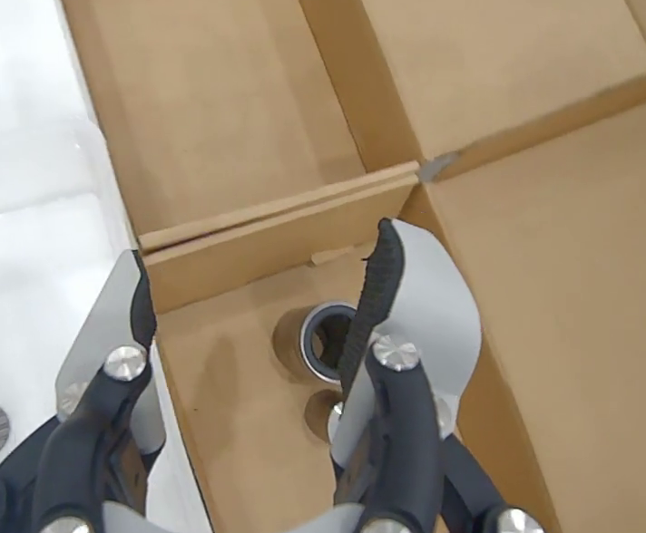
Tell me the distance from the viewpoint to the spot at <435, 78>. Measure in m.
about 0.326 m
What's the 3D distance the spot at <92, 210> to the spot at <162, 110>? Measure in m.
about 0.099 m
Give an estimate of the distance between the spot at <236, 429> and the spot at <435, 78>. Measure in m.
about 0.295 m
